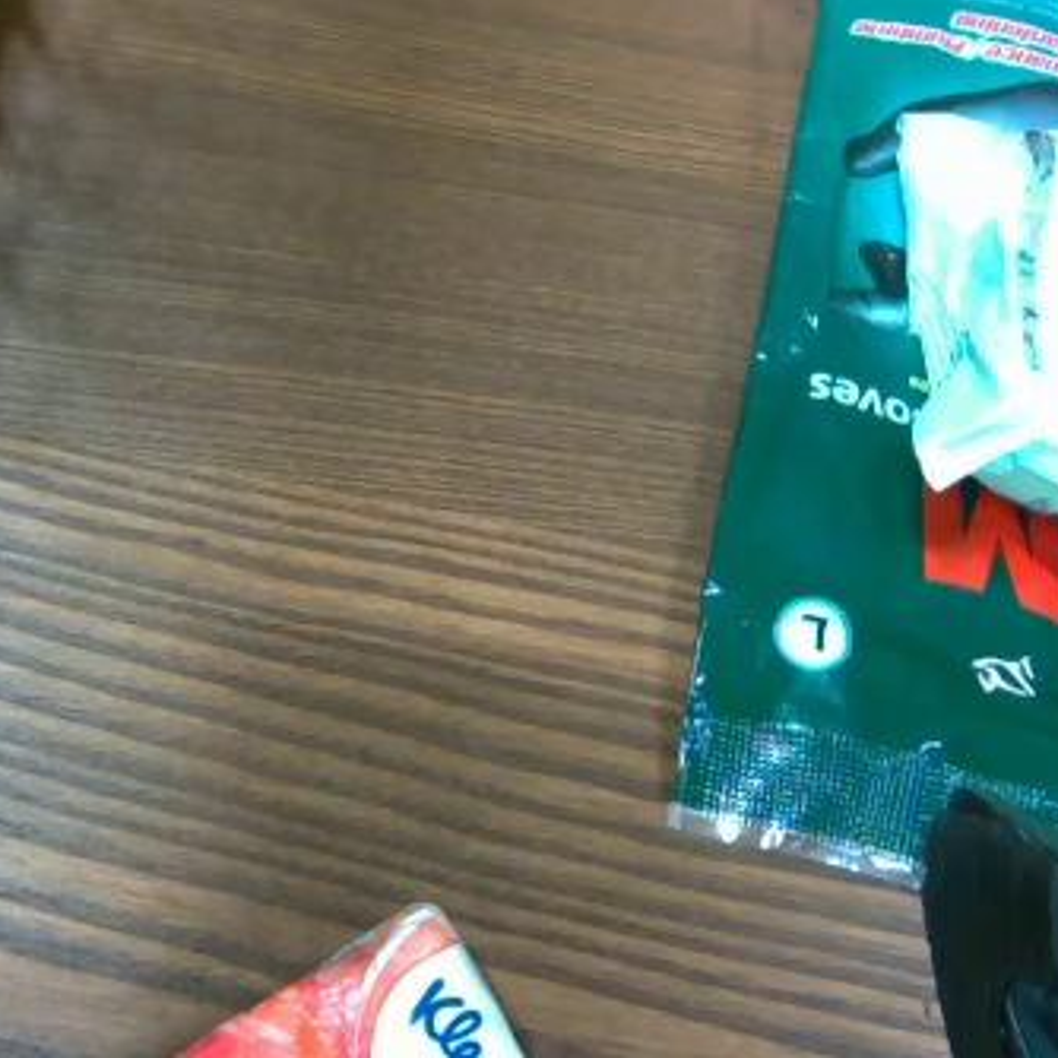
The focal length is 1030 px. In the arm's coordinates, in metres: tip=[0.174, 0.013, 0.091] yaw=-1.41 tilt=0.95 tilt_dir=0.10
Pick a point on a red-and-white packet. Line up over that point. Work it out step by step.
Red-and-white packet: pixel (384, 1012)
Where the gripper would land: (335, 943)
Offset right in the picture ~ 0.008 m
Offset up in the picture ~ -0.011 m
Picture right, in the arm's axes = (cos(yaw), sin(yaw)) = (cos(-1.41), sin(-1.41)) = (0.160, -0.987)
Picture up, in the arm's axes = (-sin(yaw), cos(yaw)) = (0.987, 0.160)
Move = offset right * picture right + offset up * picture up = 0.008 * (0.160, -0.987) + (-0.011) * (0.987, 0.160) = (-0.010, -0.010) m
Goal = tip + move = (0.174, 0.013) + (-0.010, -0.010) = (0.164, 0.003) m
Length of the move = sqrt((-0.010)**2 + (-0.010)**2) = 0.014 m
Already lined up (within 0.02 m)? 0.014 < 0.02, so yes
